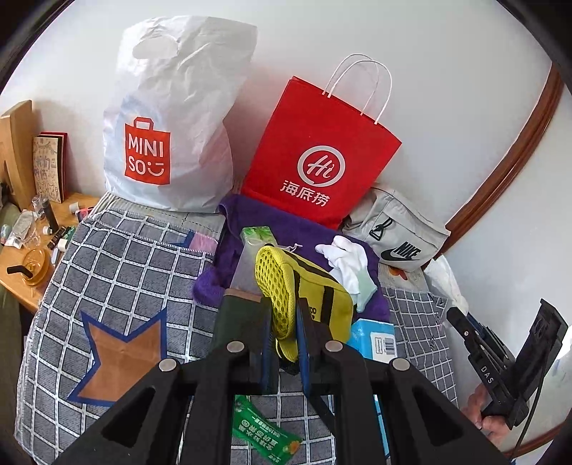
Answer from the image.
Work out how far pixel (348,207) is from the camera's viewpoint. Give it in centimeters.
~43.7 centimeters
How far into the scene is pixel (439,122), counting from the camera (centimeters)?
~37.6 centimeters
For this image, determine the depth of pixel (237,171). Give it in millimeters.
~437 millimeters
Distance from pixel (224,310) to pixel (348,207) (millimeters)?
~321 millimeters
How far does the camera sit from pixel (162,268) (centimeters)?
~29.4 centimeters
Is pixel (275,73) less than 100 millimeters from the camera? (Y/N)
N
